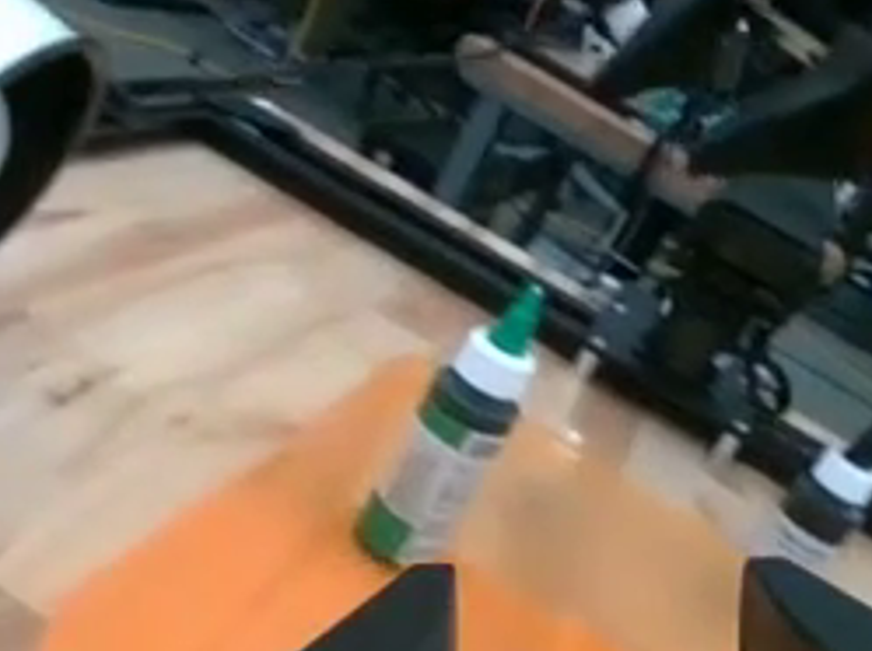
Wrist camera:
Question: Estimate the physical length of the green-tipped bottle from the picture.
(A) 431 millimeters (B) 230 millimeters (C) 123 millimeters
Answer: (C)

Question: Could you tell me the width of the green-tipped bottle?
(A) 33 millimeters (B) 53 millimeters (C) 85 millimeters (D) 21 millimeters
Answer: (A)

